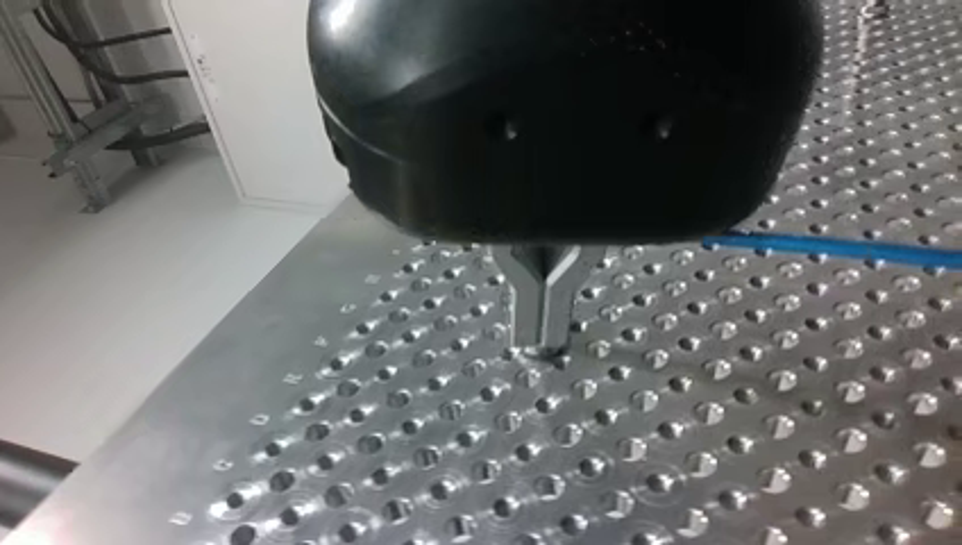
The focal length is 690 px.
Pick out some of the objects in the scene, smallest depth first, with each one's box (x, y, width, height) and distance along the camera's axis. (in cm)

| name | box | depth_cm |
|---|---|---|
| white cabinet | [166, 0, 183, 213] | 142.1 |
| metal frame | [0, 0, 163, 213] | 166.1 |

